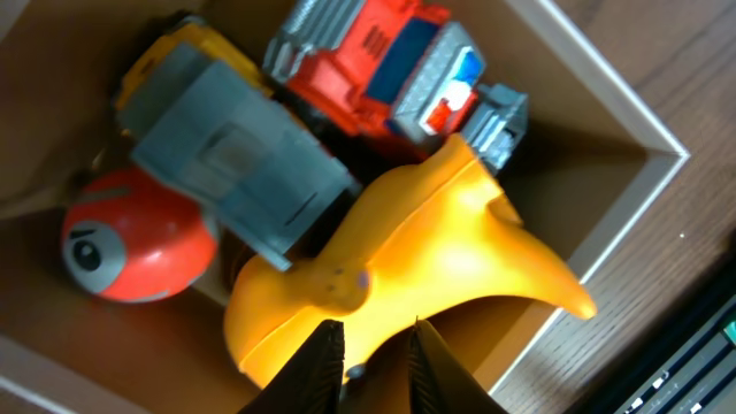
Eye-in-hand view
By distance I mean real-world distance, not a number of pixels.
Measured point to point, the point at (191, 167) and the point at (64, 327) are 7.3 cm apart.
The Euclidean distance from the point at (408, 77) to the point at (589, 247) measures 8.9 cm.
Of the point at (613, 313) and the point at (191, 167), the one with the larger depth is the point at (613, 313).
The camera is separated from the point at (373, 77) by 13.0 cm.
Relative to the camera, the point at (396, 23) sits at a depth of 12.6 cm.
The distance of the point at (373, 77) from the point at (613, 313) is about 24.1 cm.
The camera is separated from the point at (408, 77) by 12.7 cm.
